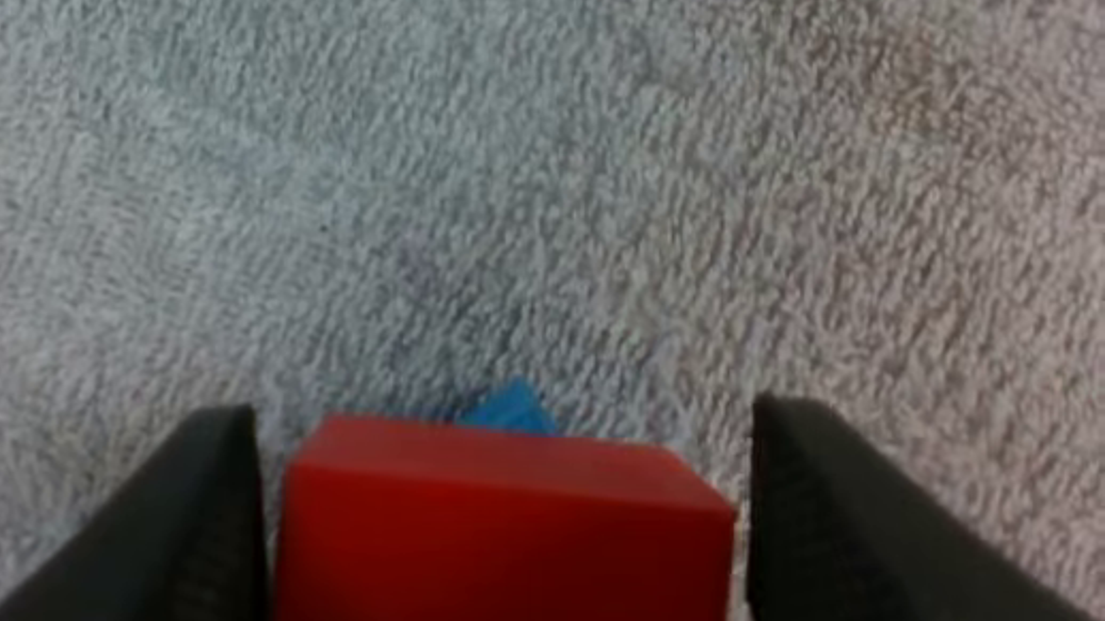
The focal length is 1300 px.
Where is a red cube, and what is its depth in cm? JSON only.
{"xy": [425, 534], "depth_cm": 10.6}
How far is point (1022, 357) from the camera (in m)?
0.176
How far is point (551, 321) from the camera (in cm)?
17.6
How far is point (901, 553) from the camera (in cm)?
8.8
